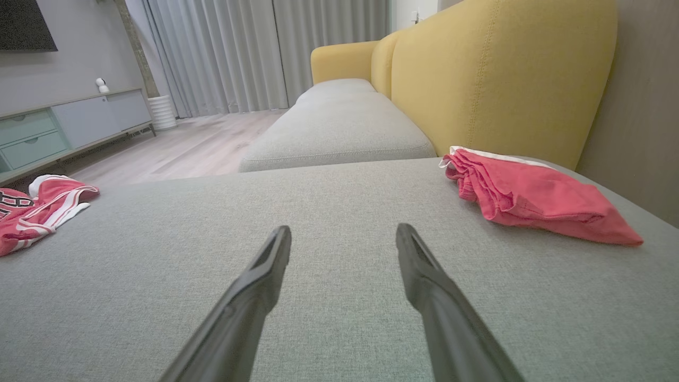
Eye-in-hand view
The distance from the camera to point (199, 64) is 11.4 feet.
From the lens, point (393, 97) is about 4.8 feet away.
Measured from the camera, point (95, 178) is 5.9 feet away.
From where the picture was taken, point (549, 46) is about 1.6 feet away.
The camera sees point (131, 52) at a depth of 9.5 feet.
